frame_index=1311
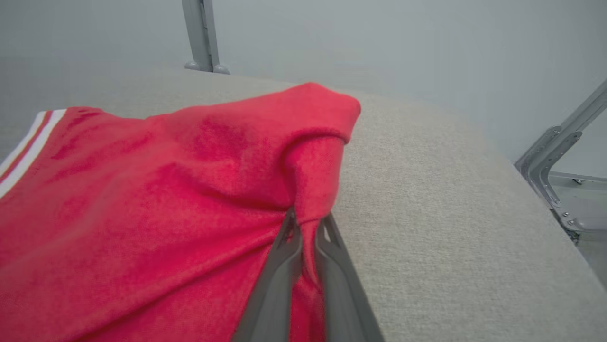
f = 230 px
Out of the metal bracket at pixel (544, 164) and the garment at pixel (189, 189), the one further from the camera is the metal bracket.
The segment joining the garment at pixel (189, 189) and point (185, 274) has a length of 4 centimeters.
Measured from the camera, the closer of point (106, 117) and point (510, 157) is point (106, 117).
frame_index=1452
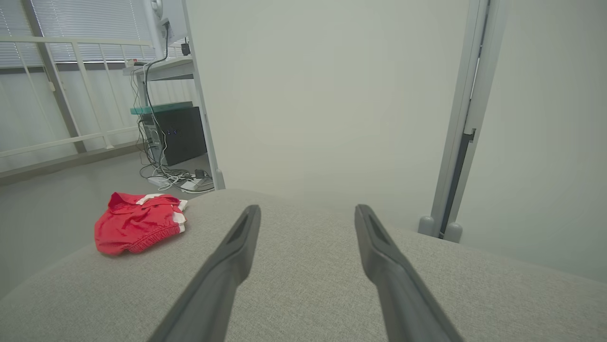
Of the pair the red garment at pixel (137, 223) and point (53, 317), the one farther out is the red garment at pixel (137, 223).
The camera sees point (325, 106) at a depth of 75 centimeters.
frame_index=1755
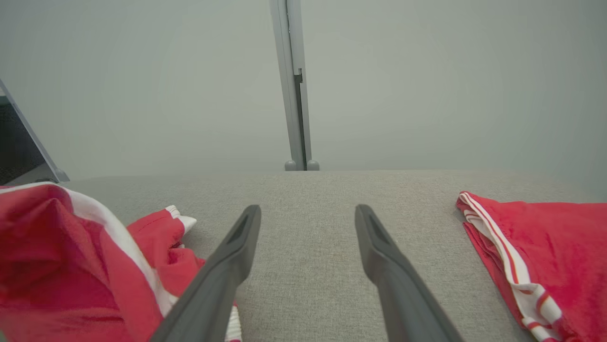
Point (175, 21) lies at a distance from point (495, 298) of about 83 centimeters.
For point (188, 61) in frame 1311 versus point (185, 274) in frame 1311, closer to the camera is point (185, 274) in frame 1311.
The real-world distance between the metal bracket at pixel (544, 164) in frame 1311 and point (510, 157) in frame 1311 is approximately 10 centimeters.
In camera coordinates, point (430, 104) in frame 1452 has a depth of 59 centimeters.
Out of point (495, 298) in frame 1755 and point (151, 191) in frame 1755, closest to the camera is point (495, 298) in frame 1755.
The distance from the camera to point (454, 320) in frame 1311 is 13 centimeters.
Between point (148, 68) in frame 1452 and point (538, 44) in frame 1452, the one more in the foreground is point (538, 44) in frame 1452.
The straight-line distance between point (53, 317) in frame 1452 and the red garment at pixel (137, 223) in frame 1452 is 17 centimeters.
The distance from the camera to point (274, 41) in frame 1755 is 59 centimeters.
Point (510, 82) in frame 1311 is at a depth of 57 centimeters.
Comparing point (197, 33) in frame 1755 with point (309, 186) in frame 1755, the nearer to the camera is point (309, 186) in frame 1755.
